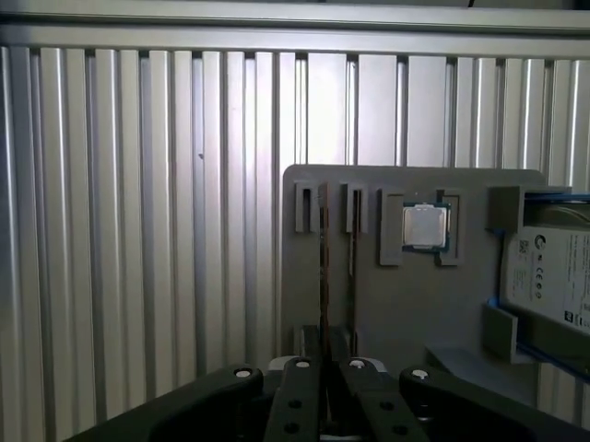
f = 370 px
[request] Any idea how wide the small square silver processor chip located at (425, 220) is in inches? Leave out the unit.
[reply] 1.3
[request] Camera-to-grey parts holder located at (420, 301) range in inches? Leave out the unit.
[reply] 11.2
